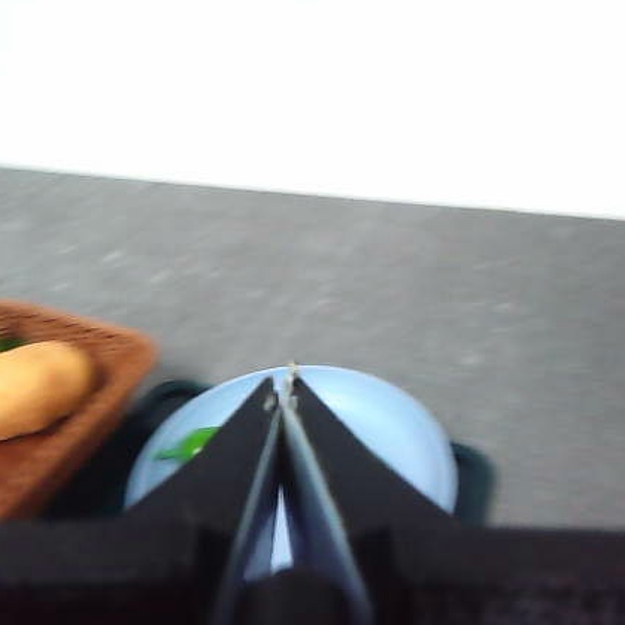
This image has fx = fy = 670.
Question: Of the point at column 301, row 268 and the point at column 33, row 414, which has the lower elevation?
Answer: point at column 301, row 268

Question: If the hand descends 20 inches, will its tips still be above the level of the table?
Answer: no

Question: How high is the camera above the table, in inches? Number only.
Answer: 14.3

